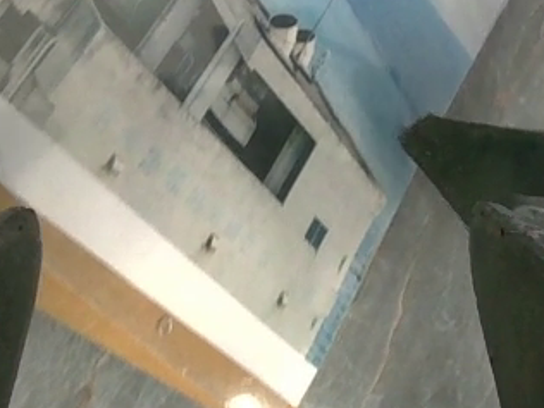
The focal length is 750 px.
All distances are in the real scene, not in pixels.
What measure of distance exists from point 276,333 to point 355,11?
106mm

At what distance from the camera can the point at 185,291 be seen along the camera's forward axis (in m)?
0.206

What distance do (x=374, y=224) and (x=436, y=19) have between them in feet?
0.261

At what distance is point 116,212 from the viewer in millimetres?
182

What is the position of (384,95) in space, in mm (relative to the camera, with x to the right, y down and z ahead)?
(39, -38, 258)

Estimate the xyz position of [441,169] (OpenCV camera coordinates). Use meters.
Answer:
(0.060, -0.012, 0.263)

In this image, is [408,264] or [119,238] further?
[408,264]

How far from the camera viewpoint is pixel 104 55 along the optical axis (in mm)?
169

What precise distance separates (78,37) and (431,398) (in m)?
0.238

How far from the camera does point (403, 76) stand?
0.867ft

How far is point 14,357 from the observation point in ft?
0.447

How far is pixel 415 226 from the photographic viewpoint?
0.296 m

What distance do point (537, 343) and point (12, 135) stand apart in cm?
11.0

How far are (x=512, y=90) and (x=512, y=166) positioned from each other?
84mm

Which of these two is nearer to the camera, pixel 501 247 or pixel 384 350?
pixel 501 247

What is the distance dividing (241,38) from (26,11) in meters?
0.065

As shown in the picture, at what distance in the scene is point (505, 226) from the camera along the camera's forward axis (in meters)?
0.130

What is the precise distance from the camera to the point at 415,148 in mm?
259

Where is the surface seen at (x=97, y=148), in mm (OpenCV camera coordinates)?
(-41, -13, 173)

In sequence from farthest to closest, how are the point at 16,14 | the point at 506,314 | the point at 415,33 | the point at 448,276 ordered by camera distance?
the point at 448,276
the point at 415,33
the point at 16,14
the point at 506,314

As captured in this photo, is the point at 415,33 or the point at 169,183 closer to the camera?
the point at 169,183

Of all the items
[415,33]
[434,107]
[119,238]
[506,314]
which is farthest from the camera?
[434,107]

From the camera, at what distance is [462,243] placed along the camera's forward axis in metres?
0.329
